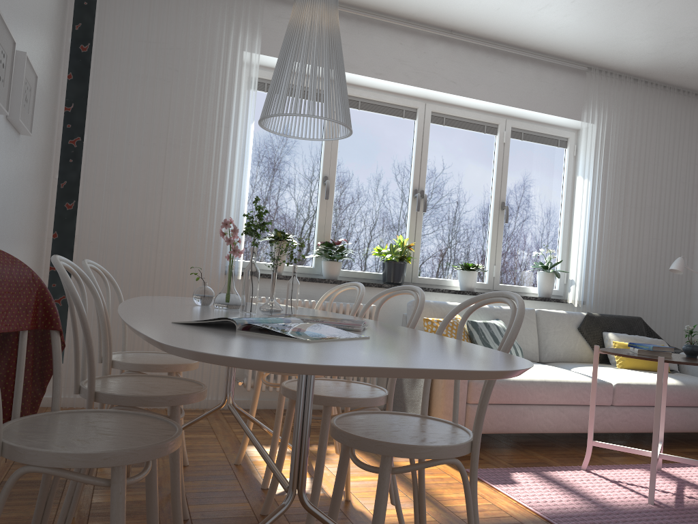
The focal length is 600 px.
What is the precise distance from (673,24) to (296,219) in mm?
3004

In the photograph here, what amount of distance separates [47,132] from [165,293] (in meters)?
1.18

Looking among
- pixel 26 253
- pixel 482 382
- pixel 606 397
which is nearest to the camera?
pixel 26 253

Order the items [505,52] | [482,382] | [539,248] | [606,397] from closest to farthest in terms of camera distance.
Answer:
[482,382], [606,397], [505,52], [539,248]

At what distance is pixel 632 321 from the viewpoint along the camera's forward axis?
4.87 meters

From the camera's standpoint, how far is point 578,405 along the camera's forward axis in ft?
12.3

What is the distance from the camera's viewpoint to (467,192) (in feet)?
16.5

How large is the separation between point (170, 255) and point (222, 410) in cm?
108

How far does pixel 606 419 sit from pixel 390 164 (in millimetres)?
2416

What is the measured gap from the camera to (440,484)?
285 centimetres

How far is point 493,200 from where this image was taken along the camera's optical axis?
509 cm

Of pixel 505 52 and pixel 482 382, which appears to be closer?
pixel 482 382

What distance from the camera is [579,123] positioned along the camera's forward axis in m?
5.17

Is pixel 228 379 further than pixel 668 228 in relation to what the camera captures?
No

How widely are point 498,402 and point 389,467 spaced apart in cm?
217

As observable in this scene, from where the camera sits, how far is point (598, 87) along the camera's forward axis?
16.6ft

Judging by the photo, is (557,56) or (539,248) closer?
(557,56)

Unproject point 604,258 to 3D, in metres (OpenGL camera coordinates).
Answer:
(2.15, 0.11, -5.09)

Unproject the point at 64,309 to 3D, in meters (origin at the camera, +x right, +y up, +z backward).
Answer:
(-1.79, -0.23, -3.80)

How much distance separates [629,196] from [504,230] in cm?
113

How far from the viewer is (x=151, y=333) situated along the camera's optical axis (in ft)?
3.90

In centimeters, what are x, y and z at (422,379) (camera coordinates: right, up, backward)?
(44, -63, -357)

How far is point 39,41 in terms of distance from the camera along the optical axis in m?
2.92
